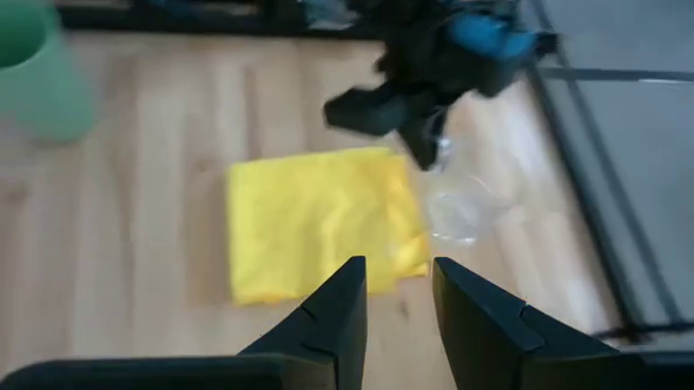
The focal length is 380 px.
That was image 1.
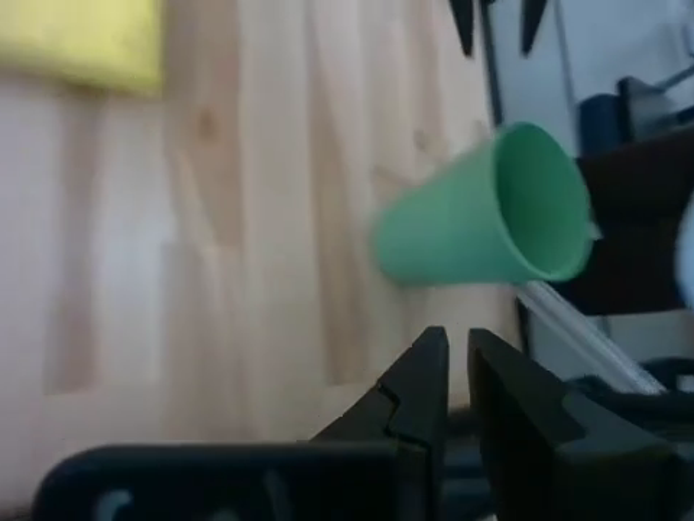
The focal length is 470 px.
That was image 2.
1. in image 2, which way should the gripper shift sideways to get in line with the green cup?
right
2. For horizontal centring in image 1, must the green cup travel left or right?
right
